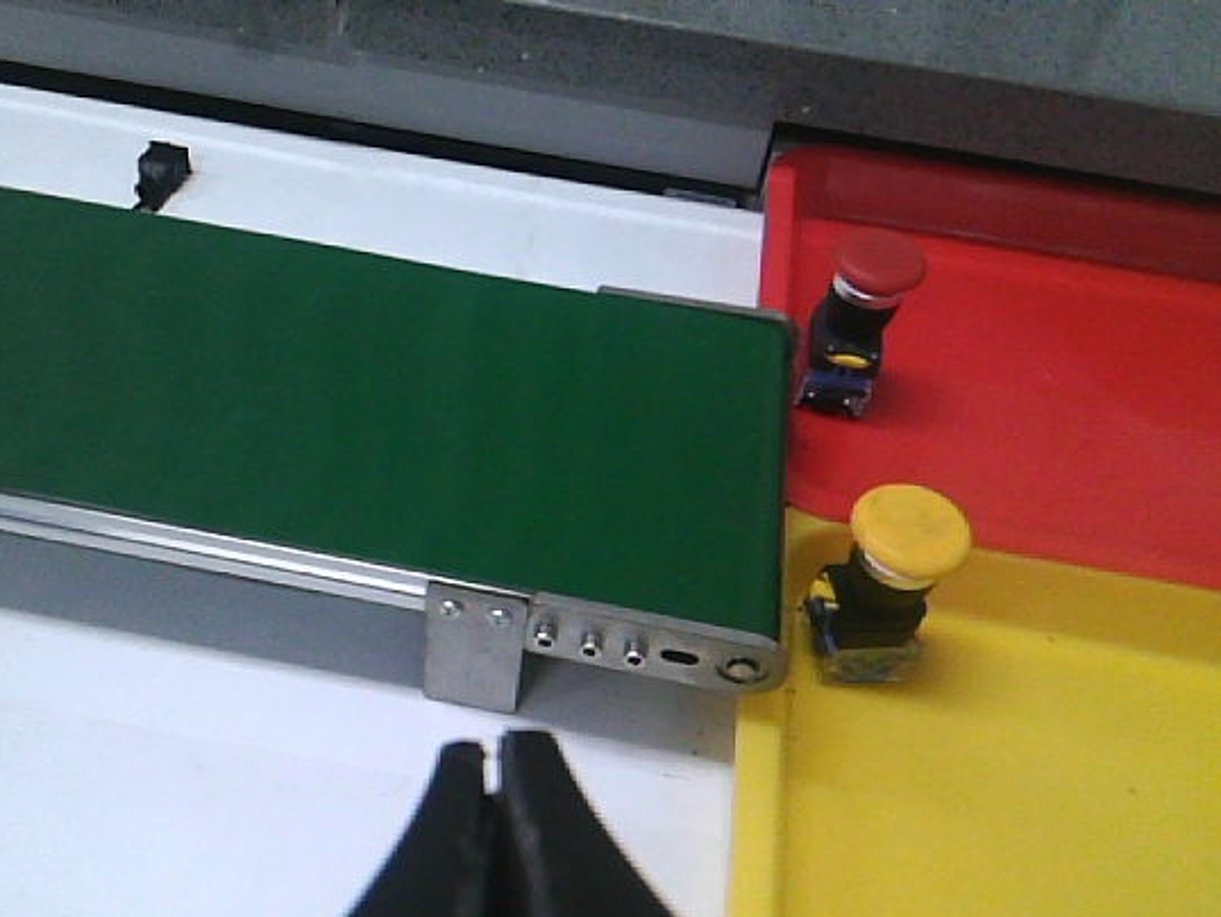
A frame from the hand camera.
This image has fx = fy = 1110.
* **depth reading for the yellow button seen at [913, 534]:** 36.0 centimeters
* **the red tray seen at [1049, 391] depth from viewpoint:** 51.5 centimeters
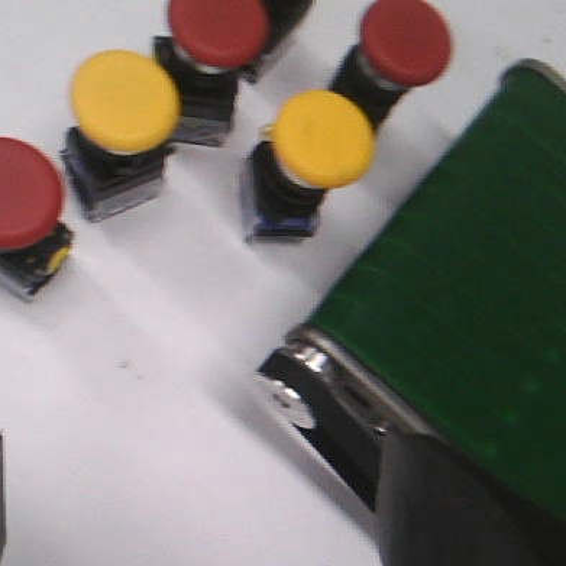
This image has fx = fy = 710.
* **depth reading for the yellow button seen at [123, 94]:** 24.9 centimeters
* **the red button seen at [3, 188] depth from viewpoint:** 23.4 centimeters
